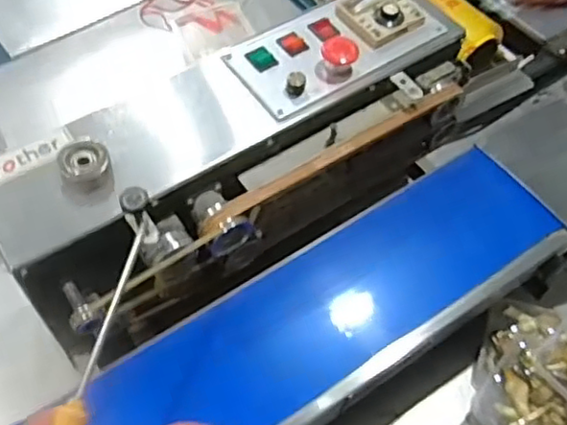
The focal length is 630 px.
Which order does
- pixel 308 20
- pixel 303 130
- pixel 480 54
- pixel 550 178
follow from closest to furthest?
pixel 303 130 → pixel 308 20 → pixel 550 178 → pixel 480 54

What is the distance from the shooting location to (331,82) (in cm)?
68.4

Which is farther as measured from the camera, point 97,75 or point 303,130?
point 97,75

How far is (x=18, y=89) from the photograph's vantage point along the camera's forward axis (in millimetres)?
990

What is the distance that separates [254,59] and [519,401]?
472 mm

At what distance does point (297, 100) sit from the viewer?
0.659 metres

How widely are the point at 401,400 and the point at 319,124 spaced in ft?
1.218

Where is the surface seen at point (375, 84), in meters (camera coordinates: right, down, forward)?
(0.097, -0.137, 0.690)

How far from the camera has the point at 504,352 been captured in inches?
30.29

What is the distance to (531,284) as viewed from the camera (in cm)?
81.2

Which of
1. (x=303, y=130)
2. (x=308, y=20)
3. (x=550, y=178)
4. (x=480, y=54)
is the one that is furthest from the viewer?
(x=480, y=54)

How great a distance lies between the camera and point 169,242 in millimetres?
593

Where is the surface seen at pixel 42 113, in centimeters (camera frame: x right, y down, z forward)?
(-39.1, -16.0, 99.2)

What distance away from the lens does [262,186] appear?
0.633 m

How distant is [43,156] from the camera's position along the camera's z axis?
1.984 ft

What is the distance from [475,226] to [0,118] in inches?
28.69

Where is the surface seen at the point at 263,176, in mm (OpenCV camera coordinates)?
(-22, -37, 645)

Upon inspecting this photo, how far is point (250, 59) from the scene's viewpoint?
2.247 ft

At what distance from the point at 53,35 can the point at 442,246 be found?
0.793 m

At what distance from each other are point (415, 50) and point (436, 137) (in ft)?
0.382

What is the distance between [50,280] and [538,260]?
577 mm
